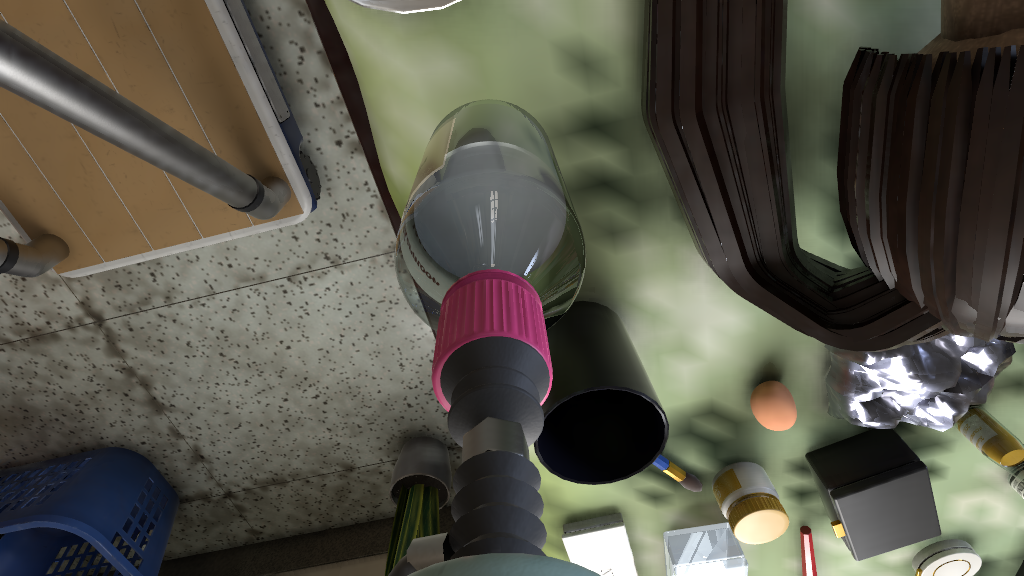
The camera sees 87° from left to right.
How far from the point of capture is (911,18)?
0.38m

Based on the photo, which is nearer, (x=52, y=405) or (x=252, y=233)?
(x=252, y=233)

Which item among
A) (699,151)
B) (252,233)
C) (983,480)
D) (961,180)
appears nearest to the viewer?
(961,180)

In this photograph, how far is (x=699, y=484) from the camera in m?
0.59

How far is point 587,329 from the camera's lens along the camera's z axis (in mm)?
438

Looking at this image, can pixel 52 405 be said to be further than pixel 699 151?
Yes

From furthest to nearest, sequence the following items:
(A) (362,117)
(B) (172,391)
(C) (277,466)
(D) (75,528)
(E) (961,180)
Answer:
(C) (277,466) → (B) (172,391) → (D) (75,528) → (A) (362,117) → (E) (961,180)

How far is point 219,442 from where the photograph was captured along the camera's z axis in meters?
1.40

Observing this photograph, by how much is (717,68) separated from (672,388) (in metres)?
0.30

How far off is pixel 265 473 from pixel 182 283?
1.937 ft

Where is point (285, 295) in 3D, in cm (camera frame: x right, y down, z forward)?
(-49.5, 1.6, 118.7)

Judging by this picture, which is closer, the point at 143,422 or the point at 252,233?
the point at 252,233

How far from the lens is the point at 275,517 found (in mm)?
1550

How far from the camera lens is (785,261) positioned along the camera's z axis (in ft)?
1.31

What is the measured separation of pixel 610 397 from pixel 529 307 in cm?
37.5

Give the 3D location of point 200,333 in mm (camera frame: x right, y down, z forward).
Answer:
(-705, 103, 1229)

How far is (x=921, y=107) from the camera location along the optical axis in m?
0.28

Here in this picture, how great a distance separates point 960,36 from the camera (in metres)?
0.29

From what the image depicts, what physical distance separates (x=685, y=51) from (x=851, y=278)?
0.20 m

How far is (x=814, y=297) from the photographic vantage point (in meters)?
0.39

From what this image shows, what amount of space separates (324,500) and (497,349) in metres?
1.61

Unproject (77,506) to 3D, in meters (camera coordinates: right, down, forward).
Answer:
(-0.960, 0.483, 1.199)

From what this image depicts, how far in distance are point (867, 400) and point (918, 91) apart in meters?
0.31
